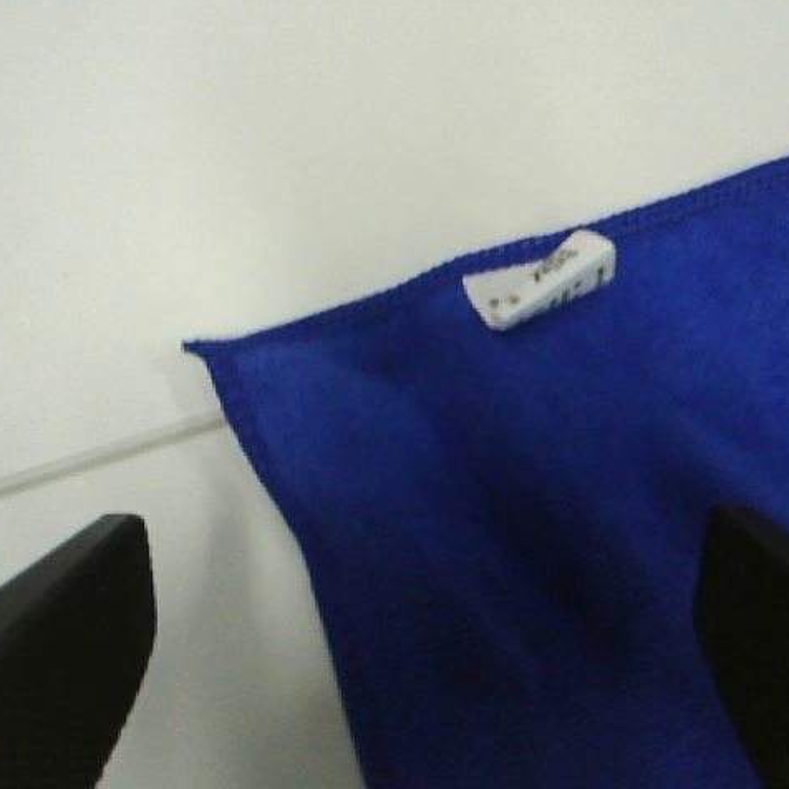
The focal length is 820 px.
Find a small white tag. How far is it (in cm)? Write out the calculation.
Position in the image: (539, 280)
Edge pixels: (474, 308), (615, 250)
Apparent size = sqrt((615 - 474)^2 + (308 - 250)^2) = 152 px
Physical size ≈ 3.3 cm
Depth = focal length * physical size / apparent size = 820 * 3.3 / 152 = 17.8 cm
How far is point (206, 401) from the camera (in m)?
0.179
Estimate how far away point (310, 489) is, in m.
0.167
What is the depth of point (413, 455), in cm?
16.8
